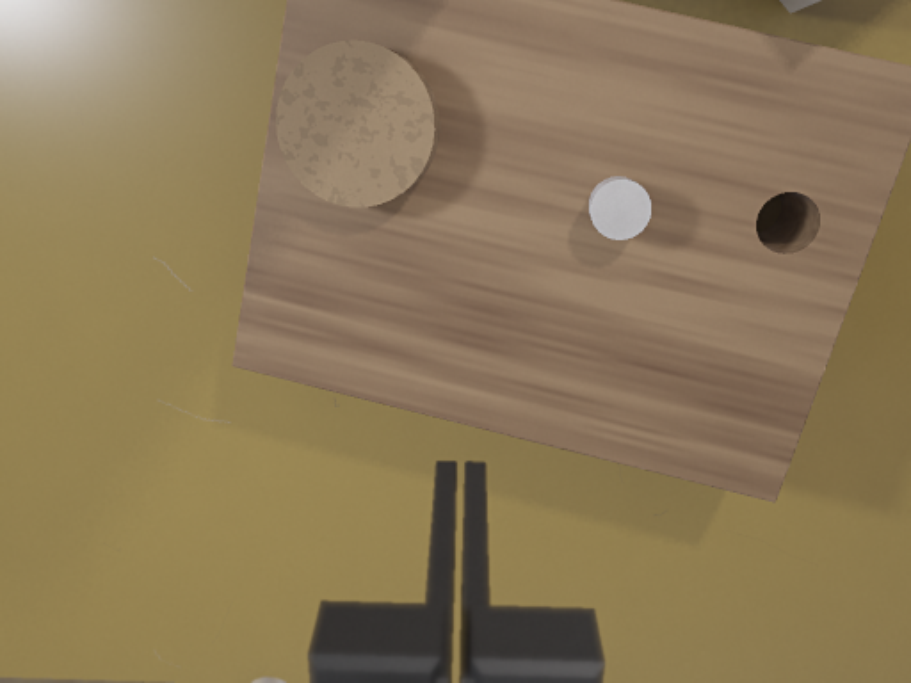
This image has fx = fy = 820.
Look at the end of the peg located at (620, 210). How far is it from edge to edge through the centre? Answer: 1.5 cm
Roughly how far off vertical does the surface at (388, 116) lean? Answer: 90°
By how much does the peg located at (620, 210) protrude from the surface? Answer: 1.1 cm
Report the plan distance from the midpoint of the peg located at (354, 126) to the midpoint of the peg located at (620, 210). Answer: 7.0 cm
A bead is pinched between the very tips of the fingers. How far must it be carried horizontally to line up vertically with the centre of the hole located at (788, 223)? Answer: 8.1 cm
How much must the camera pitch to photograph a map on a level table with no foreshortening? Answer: 17°
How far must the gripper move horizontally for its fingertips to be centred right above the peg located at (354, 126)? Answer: 6.8 cm
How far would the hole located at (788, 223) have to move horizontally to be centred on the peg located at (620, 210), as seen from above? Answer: 4.4 cm
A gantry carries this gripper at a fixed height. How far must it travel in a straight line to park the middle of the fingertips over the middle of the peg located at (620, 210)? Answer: 4.8 cm
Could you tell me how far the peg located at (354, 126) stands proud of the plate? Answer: 1.1 cm
